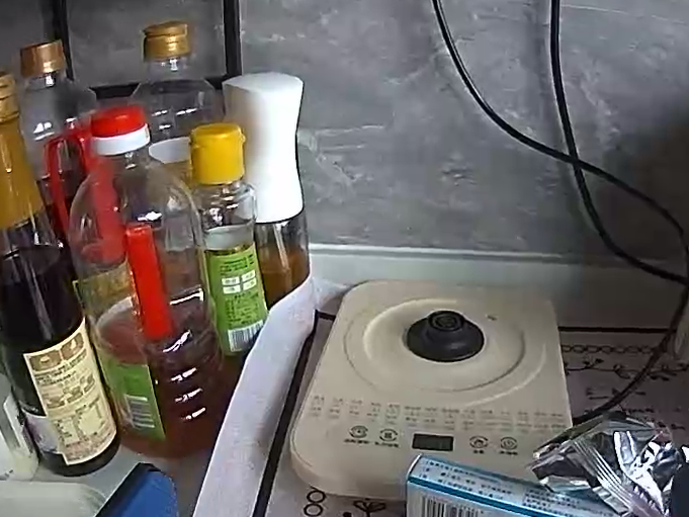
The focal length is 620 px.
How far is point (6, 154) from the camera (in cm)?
26.6
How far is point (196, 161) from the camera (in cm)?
36.9
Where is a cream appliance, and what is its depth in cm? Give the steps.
Pixel: (456, 373)
Edges: (309, 382), (568, 405)
Span in pixels = √((568 - 309)² + (405 - 382)²) = 260 px
Actual span ≈ 17.2 cm
Distance from the camera = focal length · actual span / span in pixels = 620 · 17.2 / 260 = 41.0 cm
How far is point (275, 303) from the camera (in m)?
0.461
